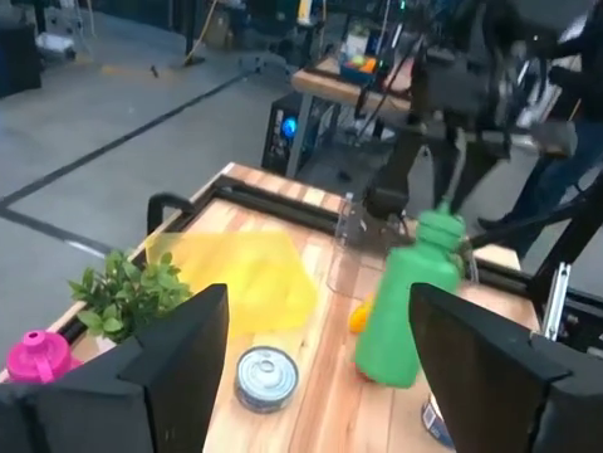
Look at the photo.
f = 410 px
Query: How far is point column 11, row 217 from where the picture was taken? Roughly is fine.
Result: ~2.0m
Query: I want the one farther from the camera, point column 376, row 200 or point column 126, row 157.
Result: point column 126, row 157
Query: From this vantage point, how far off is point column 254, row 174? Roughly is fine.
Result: ~1.1m
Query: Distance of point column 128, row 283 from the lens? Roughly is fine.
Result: ~0.5m
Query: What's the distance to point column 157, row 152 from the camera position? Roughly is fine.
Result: ~2.8m
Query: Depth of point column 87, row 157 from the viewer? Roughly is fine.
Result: ~2.6m
